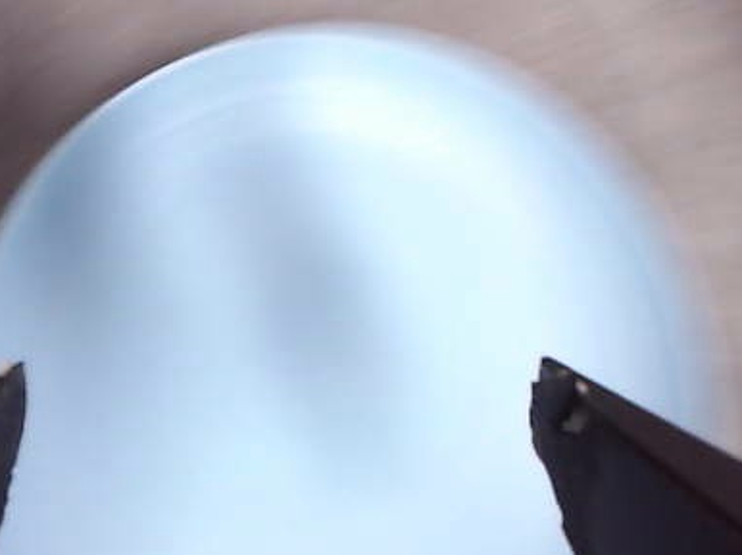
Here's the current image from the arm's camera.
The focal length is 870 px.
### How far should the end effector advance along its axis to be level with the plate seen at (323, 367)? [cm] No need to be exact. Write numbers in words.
Ten centimetres

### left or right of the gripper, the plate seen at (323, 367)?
Right

